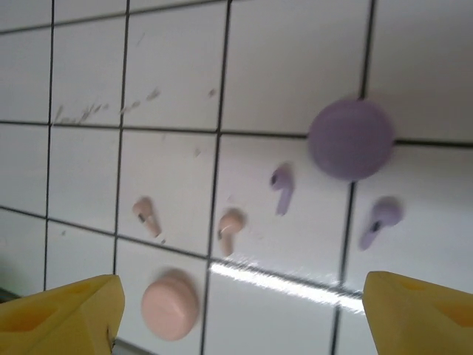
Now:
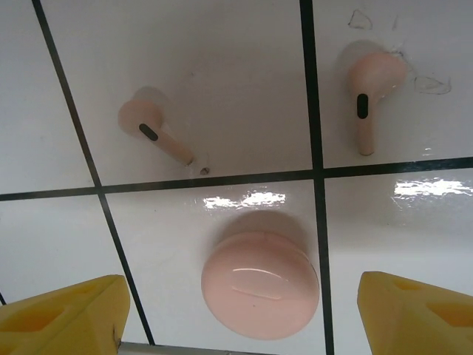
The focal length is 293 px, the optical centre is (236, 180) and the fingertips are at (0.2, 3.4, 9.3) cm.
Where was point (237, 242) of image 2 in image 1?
[163, 281]
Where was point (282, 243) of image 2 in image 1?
[183, 287]
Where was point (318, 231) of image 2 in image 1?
[204, 286]
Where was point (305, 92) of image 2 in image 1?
[209, 218]
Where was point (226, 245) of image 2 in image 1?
[157, 280]
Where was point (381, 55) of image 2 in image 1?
[234, 215]
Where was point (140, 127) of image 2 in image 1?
[138, 215]
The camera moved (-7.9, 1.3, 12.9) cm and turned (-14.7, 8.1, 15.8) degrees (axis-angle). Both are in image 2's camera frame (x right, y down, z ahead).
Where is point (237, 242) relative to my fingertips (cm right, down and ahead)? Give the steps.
Match in image 1: (163, 281)
Lens distortion: small
With the camera's turn undone = (163, 281) rotated by (14.7, -8.1, -15.8) degrees = (144, 226)
Shift in x = 144 - 237 = -93 px
Pixels from centre = 144 - 236 = -92 px
Depth = (focal length * move right - pixels from centre * move ahead) / shift = (293 * (-7.9) - (-92) * 12.9) / (-93) = (-2314.7 - (-1186.8)) / (-93) = -1127.9 / (-93) = 12.1 cm
Right of the camera = (x - centre x) * depth / focal length = (237 - 236) * 12.1 / 293 = 0.0 cm
Down from the camera = (y - centre y) * depth / focal length = (242 - 180) * 12.1 / 293 = 2.6 cm
Offset = (right, down, depth) - fingertips = (0.0, 2.6, 12.1) - (0.2, 3.4, 9.3) = (-0.2, -0.8, 2.8) cm
Between the fingers? no
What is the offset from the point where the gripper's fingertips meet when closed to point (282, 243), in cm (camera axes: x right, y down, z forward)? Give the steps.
Match in image 1: (183, 287)
Lens distortion: small
With the camera's turn undone = (183, 287) rotated by (14.7, -8.1, -15.8) degrees = (164, 225)
Shift in x = 164 - 282 = -118 px
Pixels from centre = 164 - 236 = -72 px
Depth = (focal length * move right - pixels from centre * move ahead) / shift = (293 * (-7.9) - (-72) * 12.9) / (-118) = (-2314.7 - (-928.8)) / (-118) = -1385.9 / (-118) = 11.7 cm
Right of the camera = (x - centre x) * depth / focal length = (282 - 236) * 11.7 / 293 = 1.8 cm
Down from the camera = (y - centre y) * depth / focal length = (243 - 180) * 11.7 / 293 = 2.5 cm
Offset = (right, down, depth) - fingertips = (1.8, 2.5, 11.7) - (0.2, 3.4, 9.3) = (1.6, -0.9, 2.4) cm
Between the fingers? no
